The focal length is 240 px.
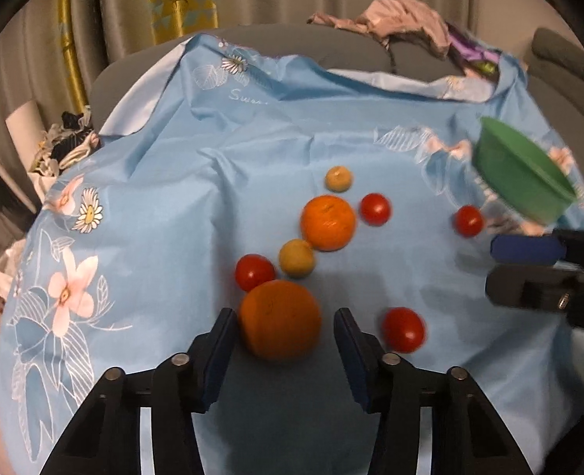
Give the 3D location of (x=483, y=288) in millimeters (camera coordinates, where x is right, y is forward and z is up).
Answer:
(163, 153, -40)

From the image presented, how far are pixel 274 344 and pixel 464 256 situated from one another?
18.4cm

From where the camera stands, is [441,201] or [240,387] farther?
[441,201]

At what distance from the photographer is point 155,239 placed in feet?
0.621

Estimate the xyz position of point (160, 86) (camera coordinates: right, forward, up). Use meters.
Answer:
(-0.278, 0.384, 0.330)

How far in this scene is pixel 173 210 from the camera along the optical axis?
192 millimetres

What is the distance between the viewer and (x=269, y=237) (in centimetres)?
19.4

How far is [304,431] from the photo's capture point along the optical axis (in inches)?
3.77

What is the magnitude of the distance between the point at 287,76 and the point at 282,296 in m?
0.471

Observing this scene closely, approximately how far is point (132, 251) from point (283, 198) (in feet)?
0.496

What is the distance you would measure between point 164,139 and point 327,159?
0.267 m

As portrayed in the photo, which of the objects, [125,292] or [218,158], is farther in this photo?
[218,158]

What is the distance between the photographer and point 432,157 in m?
0.261

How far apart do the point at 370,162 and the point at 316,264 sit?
0.534 ft

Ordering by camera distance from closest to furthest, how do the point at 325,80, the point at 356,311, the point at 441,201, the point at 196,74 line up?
the point at 356,311 → the point at 441,201 → the point at 196,74 → the point at 325,80

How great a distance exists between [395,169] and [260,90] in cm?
35.3

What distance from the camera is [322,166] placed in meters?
0.263

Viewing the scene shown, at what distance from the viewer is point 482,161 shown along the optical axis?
25.8cm

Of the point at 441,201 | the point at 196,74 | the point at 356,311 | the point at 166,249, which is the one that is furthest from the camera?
the point at 196,74

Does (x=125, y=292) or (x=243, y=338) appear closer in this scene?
(x=243, y=338)

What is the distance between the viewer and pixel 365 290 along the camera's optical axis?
16.0 centimetres

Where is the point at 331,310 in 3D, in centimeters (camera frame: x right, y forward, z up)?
(2.6, 15.0, -4.7)

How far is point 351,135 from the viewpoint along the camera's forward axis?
10.40 inches
